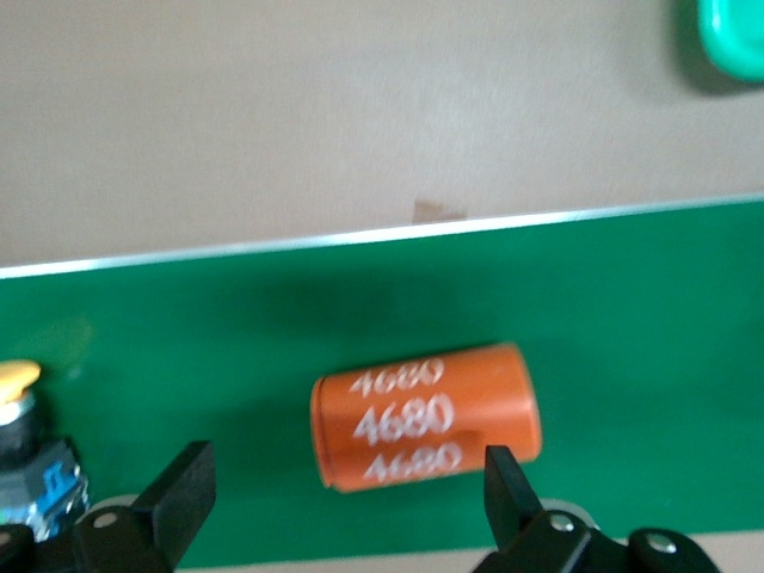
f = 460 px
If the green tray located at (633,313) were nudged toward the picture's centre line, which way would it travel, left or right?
Left.

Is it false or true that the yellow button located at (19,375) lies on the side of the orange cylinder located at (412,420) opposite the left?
False.

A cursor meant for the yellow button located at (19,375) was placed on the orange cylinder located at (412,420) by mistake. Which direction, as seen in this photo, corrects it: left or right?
Left.

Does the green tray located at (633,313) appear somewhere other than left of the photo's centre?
Yes.

